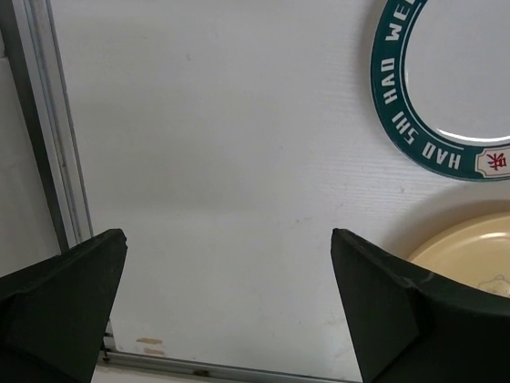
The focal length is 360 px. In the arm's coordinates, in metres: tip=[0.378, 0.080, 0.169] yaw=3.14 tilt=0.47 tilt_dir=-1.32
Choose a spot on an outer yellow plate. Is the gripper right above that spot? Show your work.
Outer yellow plate: pixel (483, 253)
Spot straight below the gripper: (256, 137)
Offset right in the picture ≈ 0.197 m
Offset up in the picture ≈ -0.098 m
Picture right, in the arm's axes = (cos(yaw), sin(yaw)) = (cos(3.14), sin(3.14)) = (-1.000, 0.002)
Picture up, in the arm's axes = (-sin(yaw), cos(yaw)) = (-0.002, -1.000)
Move = offset right × picture right + offset up × picture up = 0.197 × (-1.000, 0.002) + (-0.098) × (-0.002, -1.000) = (-0.197, 0.098) m
Target = tip + move = (0.378, 0.080) + (-0.197, 0.098) = (0.181, 0.178) m
Distance to move = √((-0.197)² + 0.098²) = 0.220 m
Lined up (within 0.02 m)? 0.220 ≥ 0.02, so no
